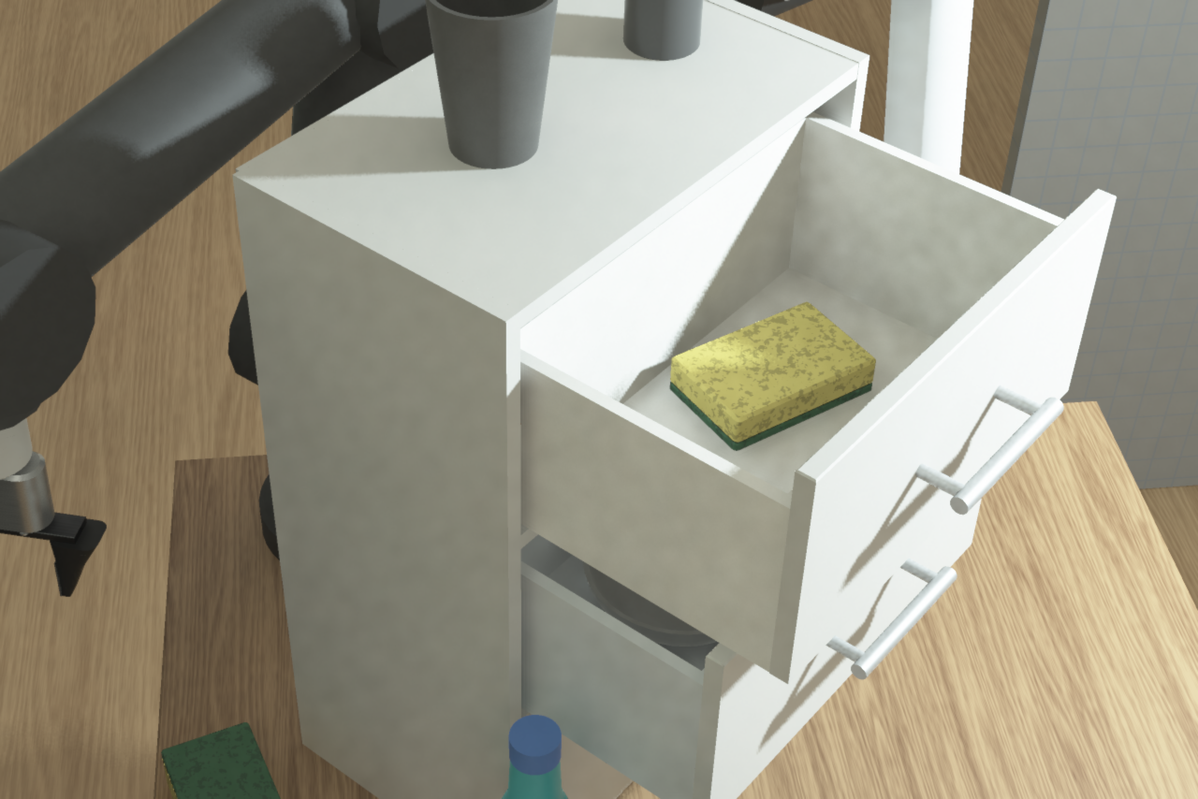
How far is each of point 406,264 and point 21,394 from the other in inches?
9.62

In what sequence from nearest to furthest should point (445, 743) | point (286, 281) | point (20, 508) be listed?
point (286, 281), point (20, 508), point (445, 743)

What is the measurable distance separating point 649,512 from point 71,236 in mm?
366

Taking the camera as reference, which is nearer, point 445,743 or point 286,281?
point 286,281

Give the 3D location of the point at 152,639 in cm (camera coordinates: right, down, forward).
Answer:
(-61.2, 32.9, 260.0)

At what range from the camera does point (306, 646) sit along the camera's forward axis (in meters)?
1.274

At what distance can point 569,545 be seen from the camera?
3.431ft

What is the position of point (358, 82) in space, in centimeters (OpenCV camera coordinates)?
(-15.9, -21.0, 125.7)

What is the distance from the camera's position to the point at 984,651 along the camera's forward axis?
1441 millimetres

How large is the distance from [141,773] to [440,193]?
63.02 inches

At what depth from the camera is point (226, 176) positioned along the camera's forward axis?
3.433m

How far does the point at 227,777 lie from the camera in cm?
129.1

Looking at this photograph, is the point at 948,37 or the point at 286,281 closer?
the point at 286,281

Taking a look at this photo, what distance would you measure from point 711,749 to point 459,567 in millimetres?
178

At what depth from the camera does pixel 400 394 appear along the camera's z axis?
104.2 cm

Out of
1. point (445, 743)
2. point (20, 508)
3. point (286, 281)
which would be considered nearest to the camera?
point (286, 281)

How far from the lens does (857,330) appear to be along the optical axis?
1198 millimetres

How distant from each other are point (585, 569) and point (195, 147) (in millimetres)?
354

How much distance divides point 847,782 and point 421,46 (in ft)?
1.940

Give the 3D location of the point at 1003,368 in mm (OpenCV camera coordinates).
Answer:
(221, -17, 1038)

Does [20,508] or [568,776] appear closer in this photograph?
[20,508]

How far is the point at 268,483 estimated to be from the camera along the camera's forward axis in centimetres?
151.0

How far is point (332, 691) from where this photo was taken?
128.5 centimetres
